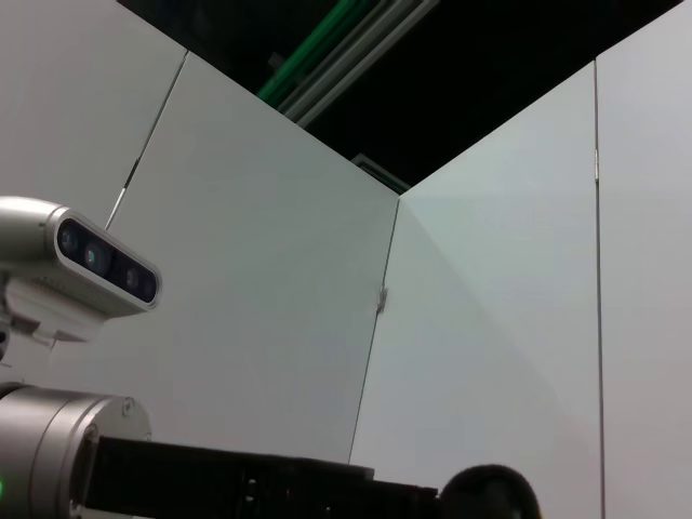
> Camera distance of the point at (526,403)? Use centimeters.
Depth: 64.0 cm.
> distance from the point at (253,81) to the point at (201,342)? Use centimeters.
Approximately 195.6 cm.
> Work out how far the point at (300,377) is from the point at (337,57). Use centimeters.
I'd say 166.4 cm.
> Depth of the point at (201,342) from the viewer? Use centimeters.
It's 76.3 cm away.
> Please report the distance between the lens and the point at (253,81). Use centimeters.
Maybe 254.1 cm.
